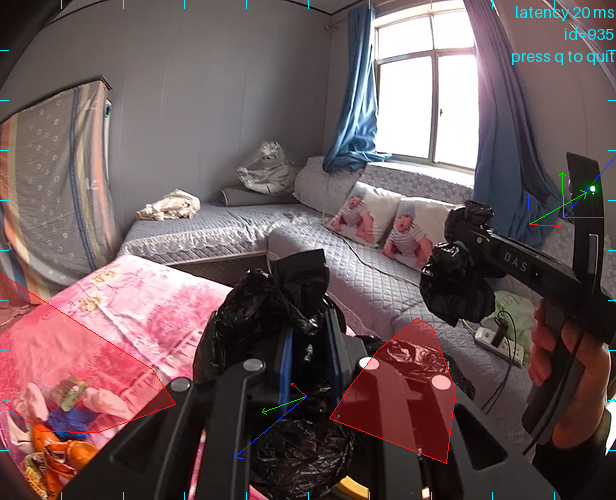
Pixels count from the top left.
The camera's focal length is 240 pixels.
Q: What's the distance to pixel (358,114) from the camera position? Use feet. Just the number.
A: 5.7
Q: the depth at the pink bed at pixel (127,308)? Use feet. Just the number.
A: 1.3
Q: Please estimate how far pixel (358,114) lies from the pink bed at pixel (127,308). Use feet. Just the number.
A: 6.8
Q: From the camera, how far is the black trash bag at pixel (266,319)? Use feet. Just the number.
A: 0.3
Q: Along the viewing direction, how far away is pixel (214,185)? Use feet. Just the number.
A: 6.8
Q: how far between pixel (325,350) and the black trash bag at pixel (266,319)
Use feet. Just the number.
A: 0.1
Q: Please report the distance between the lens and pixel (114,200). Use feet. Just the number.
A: 5.1
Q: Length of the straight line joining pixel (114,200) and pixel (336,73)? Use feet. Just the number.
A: 8.8
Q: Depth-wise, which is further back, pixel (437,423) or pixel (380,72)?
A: pixel (380,72)
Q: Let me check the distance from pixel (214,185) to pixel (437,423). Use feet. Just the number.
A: 7.8
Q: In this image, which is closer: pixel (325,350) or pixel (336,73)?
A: pixel (325,350)
